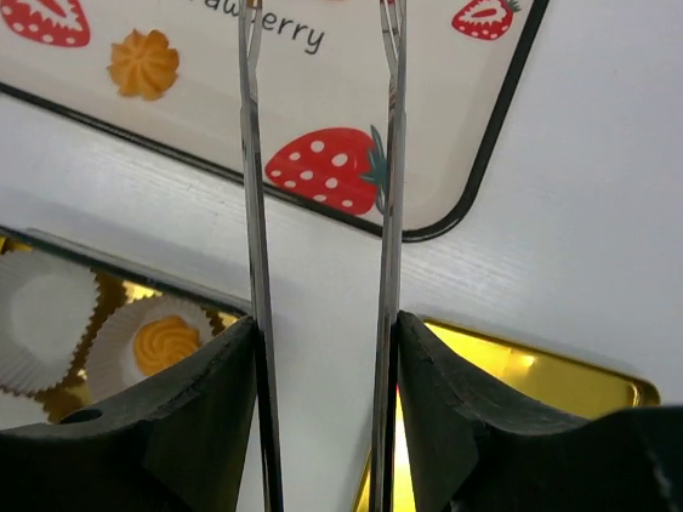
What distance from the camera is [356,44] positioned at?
1.004 ft

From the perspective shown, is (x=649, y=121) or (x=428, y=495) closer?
(x=428, y=495)

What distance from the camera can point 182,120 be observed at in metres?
0.30

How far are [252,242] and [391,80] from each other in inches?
5.34

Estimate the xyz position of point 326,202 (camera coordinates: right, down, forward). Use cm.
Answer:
(-0.9, -3.4, 30.0)

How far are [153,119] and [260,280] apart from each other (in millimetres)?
121

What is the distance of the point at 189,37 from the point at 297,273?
16.4 cm

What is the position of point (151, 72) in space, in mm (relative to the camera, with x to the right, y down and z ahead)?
(-119, -115, 301)

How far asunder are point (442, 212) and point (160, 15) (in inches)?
8.53

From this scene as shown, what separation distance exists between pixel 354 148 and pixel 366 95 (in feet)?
0.12

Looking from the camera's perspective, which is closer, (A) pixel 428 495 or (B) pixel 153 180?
(A) pixel 428 495

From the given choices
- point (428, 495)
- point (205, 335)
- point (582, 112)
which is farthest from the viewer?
point (582, 112)

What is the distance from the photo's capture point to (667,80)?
316mm

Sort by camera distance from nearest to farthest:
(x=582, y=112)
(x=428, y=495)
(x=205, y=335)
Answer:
(x=428, y=495) → (x=205, y=335) → (x=582, y=112)

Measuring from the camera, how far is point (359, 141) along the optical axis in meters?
0.31

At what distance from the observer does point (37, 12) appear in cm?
29.8

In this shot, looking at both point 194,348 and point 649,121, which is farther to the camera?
point 649,121

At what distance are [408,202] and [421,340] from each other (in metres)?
0.20

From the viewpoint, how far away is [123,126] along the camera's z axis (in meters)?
0.30

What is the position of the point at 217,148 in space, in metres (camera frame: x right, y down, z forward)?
(-0.078, -0.067, 0.303)

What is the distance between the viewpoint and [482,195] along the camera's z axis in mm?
311

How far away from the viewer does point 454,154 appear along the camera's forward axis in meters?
0.31

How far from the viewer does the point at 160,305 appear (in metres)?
0.29
